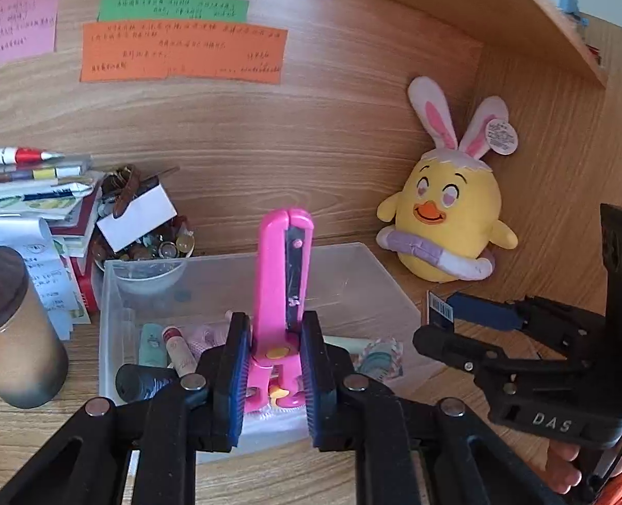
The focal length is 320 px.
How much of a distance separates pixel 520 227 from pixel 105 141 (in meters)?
0.535

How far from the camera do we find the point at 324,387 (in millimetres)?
78

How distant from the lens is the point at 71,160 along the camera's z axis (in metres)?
0.234

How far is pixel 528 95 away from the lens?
328mm

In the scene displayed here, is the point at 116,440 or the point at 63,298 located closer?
the point at 116,440

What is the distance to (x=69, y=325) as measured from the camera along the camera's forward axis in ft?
0.785

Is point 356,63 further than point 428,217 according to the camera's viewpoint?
No

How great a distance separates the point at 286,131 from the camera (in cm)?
35.0

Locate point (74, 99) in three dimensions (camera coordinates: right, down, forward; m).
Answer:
(-0.228, -0.151, 0.219)

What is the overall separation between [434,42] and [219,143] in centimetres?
32.4

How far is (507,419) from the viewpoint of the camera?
0.354 feet

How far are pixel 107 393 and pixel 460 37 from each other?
0.564 meters

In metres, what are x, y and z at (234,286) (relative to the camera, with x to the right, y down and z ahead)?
(-0.075, 0.034, 0.305)

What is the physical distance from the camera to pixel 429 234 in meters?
0.381

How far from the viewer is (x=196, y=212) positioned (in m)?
0.360

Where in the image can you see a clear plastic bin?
(375, 270)

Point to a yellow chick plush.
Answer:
[447, 213]

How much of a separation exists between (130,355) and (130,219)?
4.82 inches

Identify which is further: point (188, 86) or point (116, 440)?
point (188, 86)
